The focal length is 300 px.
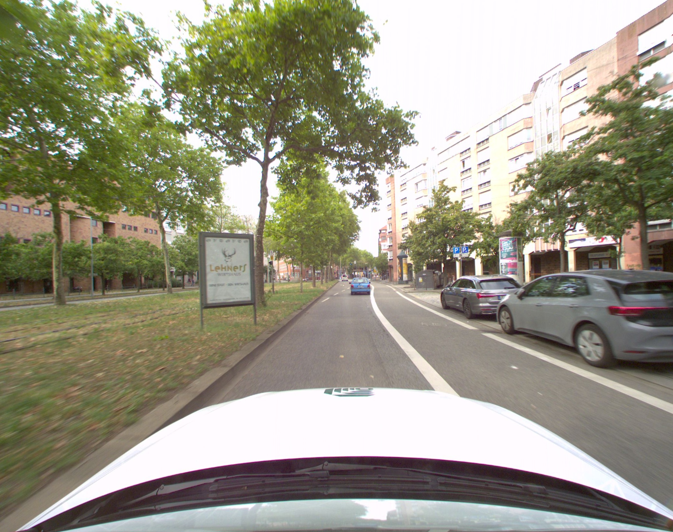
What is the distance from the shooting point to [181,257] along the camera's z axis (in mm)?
51845

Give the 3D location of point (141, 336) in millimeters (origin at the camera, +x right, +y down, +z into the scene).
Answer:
(-4583, 1650, 7180)

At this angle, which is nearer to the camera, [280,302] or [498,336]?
[498,336]

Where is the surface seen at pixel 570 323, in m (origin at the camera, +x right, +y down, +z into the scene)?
(4.20, 1.02, 5.22)

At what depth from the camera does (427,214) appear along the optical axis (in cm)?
2488

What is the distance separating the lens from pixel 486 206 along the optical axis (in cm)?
3819

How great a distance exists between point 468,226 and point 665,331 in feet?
72.3

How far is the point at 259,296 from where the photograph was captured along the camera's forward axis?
484 inches

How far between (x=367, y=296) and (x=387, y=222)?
42.6m

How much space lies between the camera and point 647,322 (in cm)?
425

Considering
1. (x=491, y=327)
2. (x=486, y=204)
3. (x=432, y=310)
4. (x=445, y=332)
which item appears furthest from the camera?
(x=486, y=204)

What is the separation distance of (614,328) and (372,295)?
1906 cm

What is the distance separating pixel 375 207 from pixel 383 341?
29.6 ft

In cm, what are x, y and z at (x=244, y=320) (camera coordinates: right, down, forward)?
(-272, 163, 904)

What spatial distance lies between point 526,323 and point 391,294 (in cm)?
1781

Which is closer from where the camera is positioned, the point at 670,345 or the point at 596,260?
the point at 670,345

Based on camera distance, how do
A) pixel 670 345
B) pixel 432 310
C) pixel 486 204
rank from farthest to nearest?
pixel 486 204 → pixel 432 310 → pixel 670 345

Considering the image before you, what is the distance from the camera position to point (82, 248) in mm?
29279

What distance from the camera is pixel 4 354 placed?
616cm

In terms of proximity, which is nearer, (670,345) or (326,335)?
(670,345)

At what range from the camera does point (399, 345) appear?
251 inches

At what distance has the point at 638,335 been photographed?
4218 millimetres

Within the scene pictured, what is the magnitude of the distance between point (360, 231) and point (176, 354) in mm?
52112
